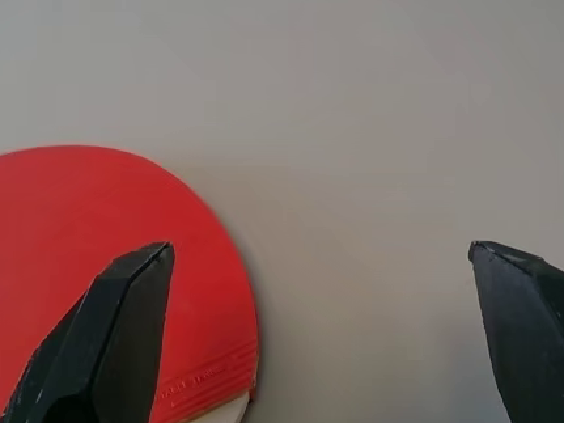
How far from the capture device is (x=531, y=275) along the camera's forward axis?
9.5 cm

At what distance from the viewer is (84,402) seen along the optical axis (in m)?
0.07

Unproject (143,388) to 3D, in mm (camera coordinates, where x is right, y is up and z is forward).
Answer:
(-26, -33, 96)

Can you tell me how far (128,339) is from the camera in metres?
0.09

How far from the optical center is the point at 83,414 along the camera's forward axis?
74 mm

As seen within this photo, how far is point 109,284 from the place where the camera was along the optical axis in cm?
9.5

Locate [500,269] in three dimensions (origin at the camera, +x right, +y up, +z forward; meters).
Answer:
(0.045, -0.012, 0.106)

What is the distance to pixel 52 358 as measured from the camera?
80 millimetres

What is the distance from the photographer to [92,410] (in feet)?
0.24

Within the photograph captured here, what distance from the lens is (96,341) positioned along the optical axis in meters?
0.08

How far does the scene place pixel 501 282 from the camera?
0.10 meters

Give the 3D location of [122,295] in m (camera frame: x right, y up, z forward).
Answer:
(-0.029, -0.015, 0.092)
